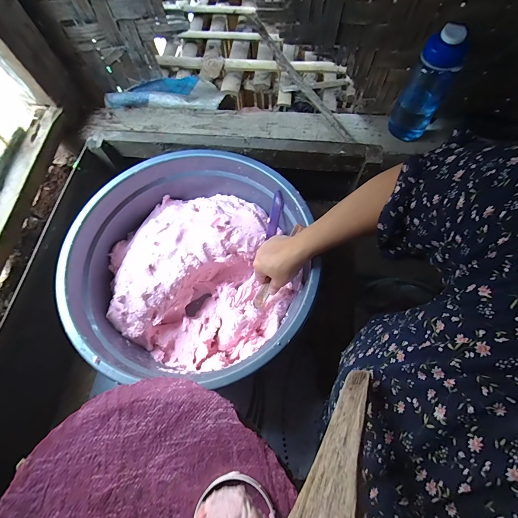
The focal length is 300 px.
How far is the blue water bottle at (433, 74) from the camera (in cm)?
55.6
